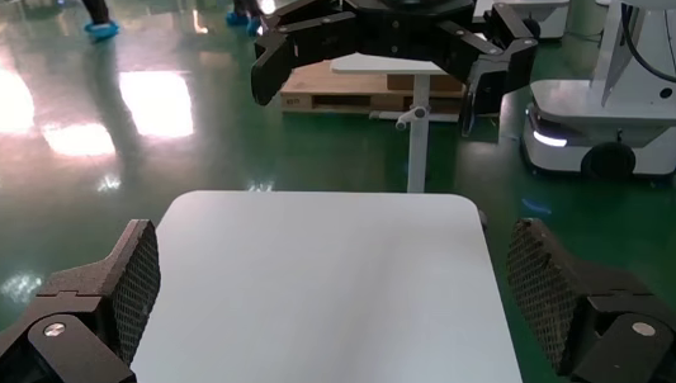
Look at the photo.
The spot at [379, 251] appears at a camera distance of 0.90 m.
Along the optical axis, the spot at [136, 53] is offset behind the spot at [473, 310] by 3.16 m.
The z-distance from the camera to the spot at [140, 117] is 3.09 m.
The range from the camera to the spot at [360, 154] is 2.88 m.
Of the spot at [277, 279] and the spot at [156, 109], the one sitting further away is the spot at [156, 109].
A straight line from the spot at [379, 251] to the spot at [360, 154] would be 2.01 m long.
